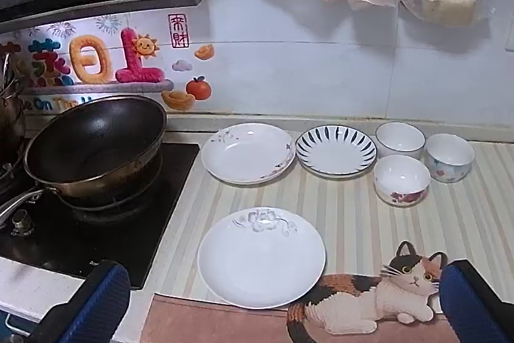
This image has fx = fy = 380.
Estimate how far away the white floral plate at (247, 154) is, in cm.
87.4
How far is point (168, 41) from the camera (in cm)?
82.3
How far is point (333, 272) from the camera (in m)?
0.614
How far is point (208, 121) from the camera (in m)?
0.940
